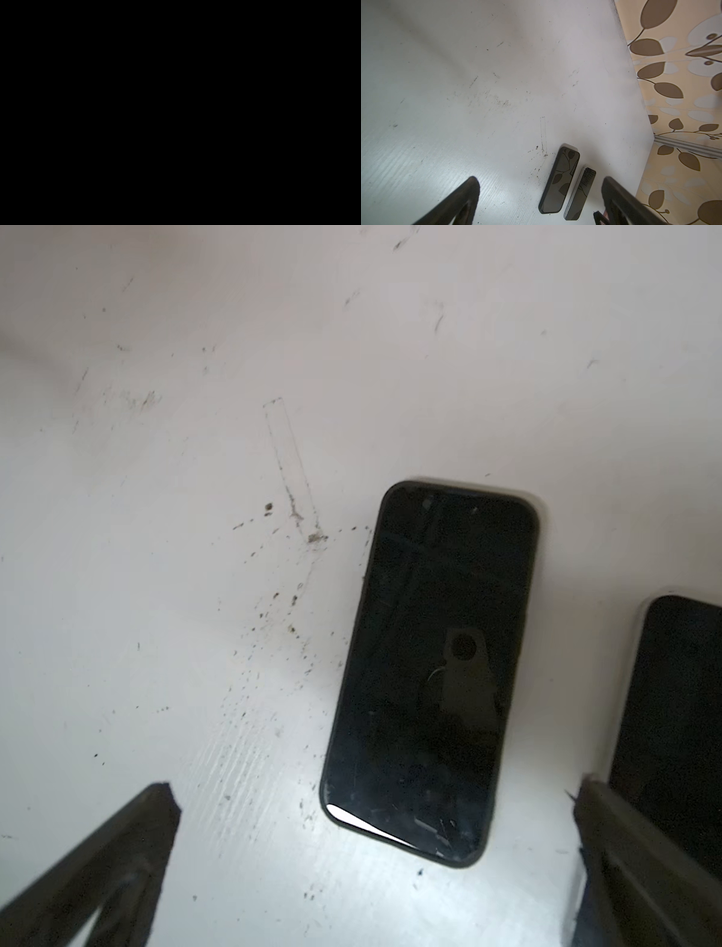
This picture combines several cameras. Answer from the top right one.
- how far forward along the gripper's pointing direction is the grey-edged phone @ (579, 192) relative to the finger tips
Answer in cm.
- 16.7 cm in the pointing direction.
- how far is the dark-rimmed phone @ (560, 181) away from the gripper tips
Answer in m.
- roughly 0.247 m
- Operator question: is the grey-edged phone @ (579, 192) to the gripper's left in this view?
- no
